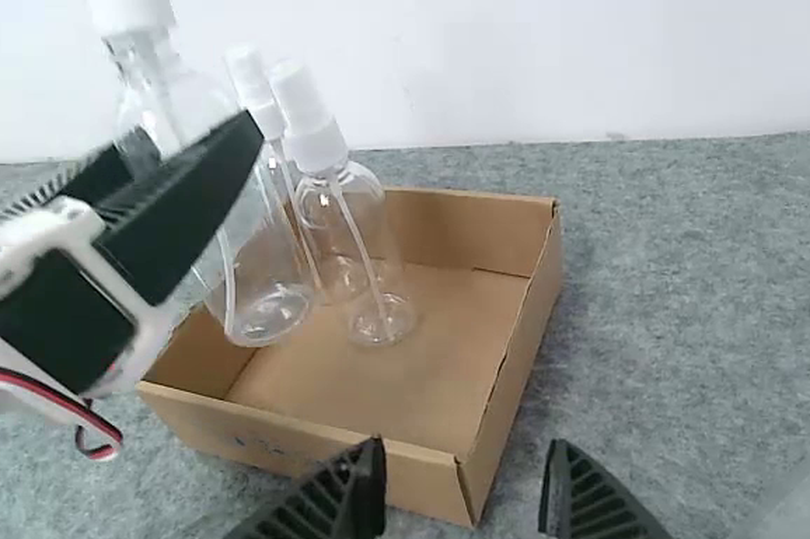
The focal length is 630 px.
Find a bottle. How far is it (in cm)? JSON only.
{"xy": [339, 196], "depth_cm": 28.9}
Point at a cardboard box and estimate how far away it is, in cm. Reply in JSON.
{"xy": [471, 259], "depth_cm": 37.6}
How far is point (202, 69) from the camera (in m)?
0.484
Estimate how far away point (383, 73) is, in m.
0.454
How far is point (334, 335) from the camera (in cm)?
36.7
